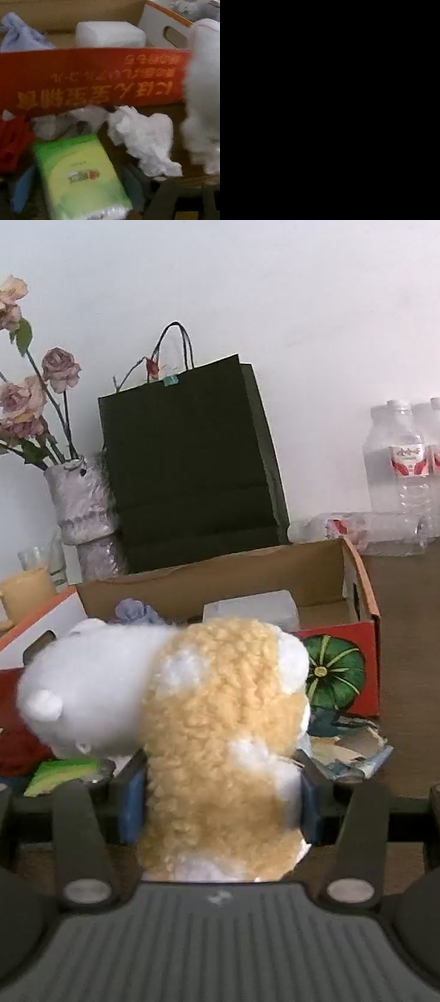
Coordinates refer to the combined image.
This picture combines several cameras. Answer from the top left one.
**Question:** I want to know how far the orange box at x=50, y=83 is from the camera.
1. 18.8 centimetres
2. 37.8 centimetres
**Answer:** 1

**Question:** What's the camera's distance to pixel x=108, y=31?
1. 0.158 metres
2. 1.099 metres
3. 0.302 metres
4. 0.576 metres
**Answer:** 3

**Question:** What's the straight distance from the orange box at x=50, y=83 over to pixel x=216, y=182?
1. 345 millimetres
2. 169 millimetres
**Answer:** 2

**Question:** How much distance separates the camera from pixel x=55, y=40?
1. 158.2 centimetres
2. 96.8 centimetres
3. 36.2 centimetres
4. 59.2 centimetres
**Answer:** 3

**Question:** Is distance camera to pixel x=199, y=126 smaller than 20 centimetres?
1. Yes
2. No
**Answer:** 1

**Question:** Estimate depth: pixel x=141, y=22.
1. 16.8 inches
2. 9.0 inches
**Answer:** 1

